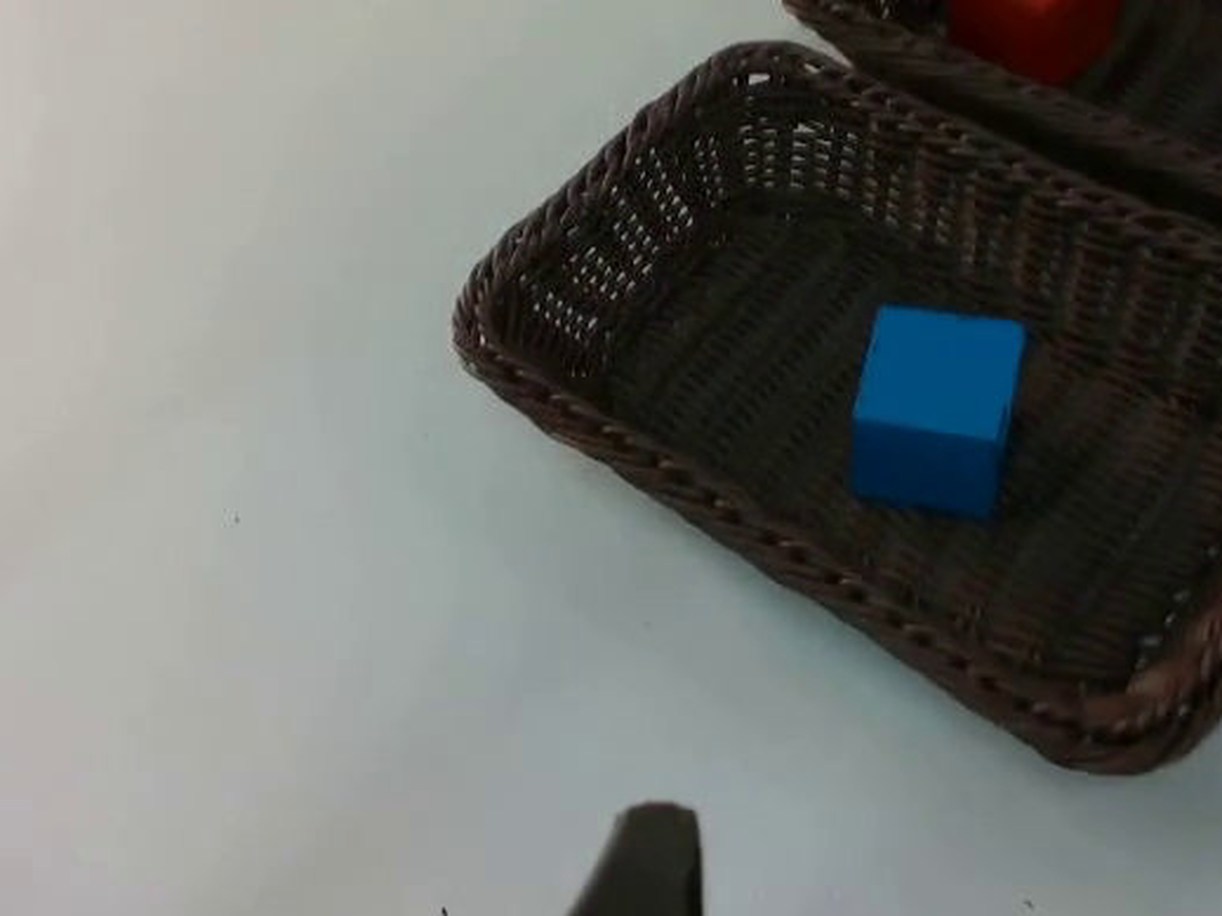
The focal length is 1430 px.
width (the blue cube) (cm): 4.9
